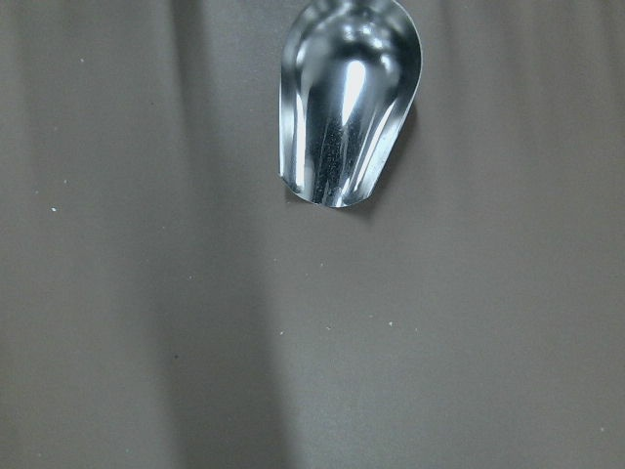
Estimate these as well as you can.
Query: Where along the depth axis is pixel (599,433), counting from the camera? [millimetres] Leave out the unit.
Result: 339
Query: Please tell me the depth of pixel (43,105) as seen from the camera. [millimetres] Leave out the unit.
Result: 352
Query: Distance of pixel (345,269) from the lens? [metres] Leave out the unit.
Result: 0.345
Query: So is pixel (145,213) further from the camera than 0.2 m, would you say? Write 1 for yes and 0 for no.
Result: 1
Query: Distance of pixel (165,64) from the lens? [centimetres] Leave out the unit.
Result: 35.0
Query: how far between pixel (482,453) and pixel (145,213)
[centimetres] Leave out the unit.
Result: 31.6
